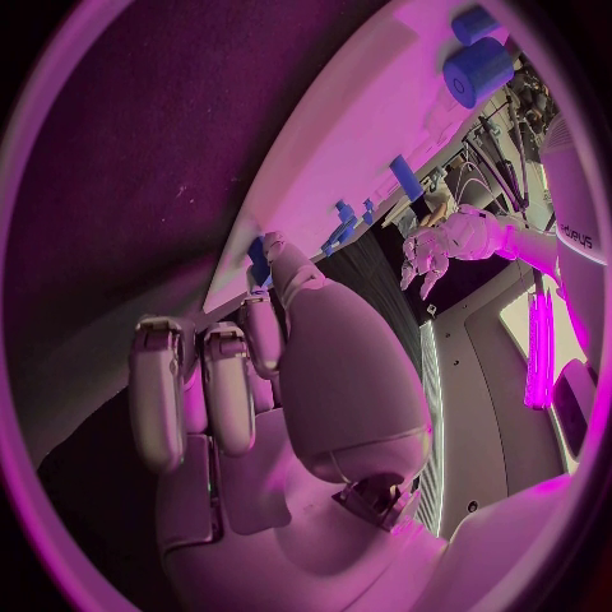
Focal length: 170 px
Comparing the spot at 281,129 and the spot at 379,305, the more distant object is the spot at 379,305.
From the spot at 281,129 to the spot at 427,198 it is 208cm.
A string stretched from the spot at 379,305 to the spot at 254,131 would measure 185cm.
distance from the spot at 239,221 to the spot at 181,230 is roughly 3cm
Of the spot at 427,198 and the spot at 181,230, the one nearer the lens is the spot at 181,230.
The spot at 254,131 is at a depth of 6cm.
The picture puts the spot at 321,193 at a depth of 10cm.
